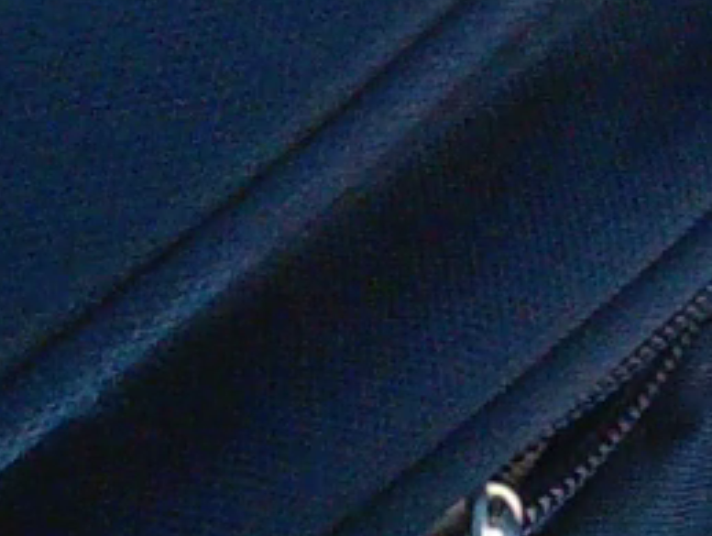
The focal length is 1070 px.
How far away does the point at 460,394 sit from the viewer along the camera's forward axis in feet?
0.389

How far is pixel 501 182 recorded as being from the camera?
126 millimetres

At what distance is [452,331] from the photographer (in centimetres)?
12.1

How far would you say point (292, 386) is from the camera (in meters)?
0.121

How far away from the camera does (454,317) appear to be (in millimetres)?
122

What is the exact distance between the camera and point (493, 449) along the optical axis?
119 mm
